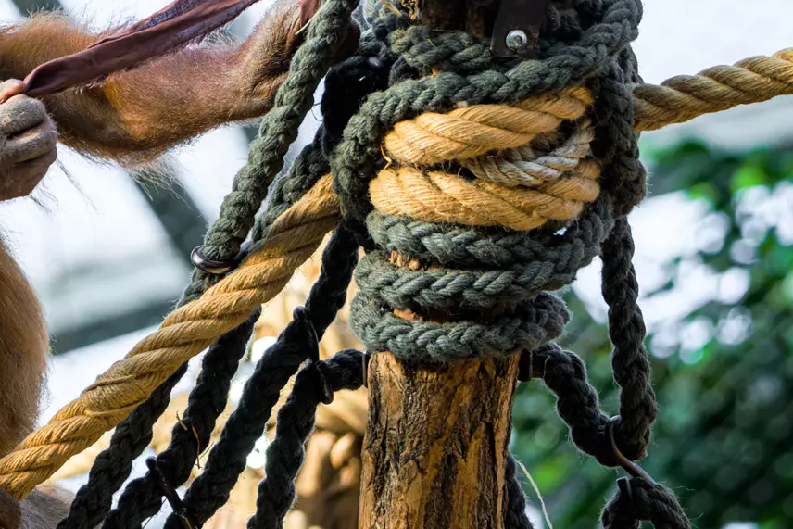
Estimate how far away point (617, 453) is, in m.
4.984
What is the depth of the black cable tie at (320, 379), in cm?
502.9
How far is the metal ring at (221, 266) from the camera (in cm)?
495.8
